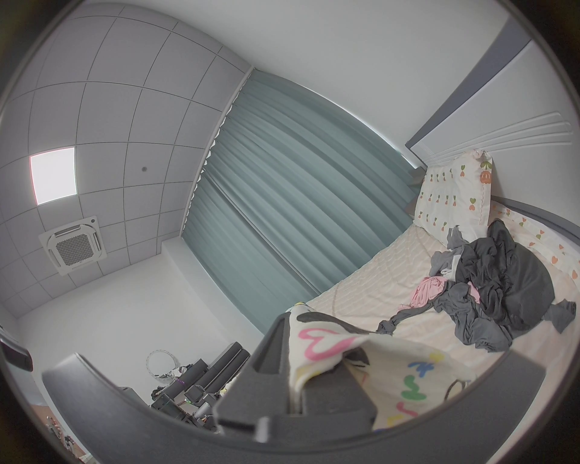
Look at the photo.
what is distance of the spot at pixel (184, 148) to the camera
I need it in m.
about 1.751 m
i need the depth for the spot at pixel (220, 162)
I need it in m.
about 2.046 m
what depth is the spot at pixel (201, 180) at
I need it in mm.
about 2321 mm
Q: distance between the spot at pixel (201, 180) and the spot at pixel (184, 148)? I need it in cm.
about 64.8 cm
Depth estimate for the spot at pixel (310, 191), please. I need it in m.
about 1.622 m
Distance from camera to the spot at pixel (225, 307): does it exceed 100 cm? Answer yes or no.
yes
